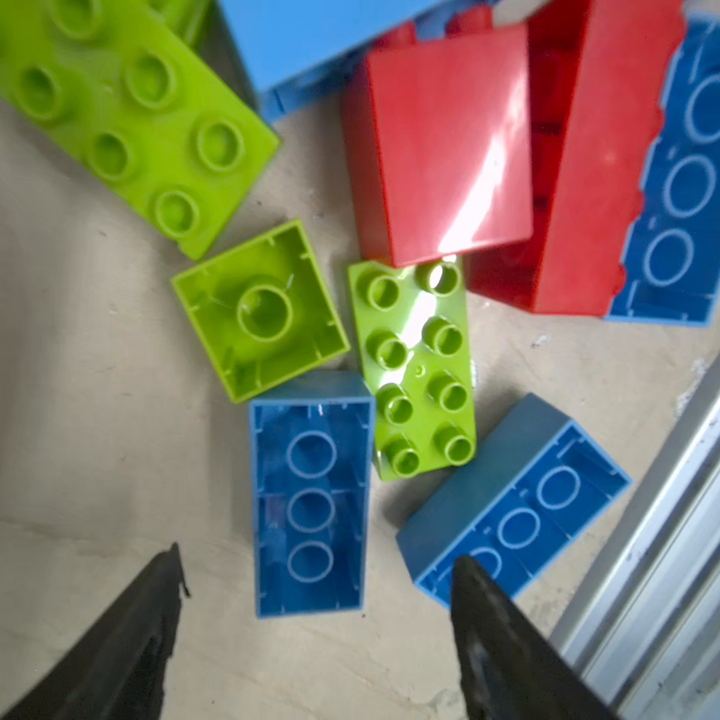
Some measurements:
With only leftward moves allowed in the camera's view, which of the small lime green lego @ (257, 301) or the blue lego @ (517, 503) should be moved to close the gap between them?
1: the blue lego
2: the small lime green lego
1: the blue lego

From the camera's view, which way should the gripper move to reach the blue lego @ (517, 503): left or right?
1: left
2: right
2: right

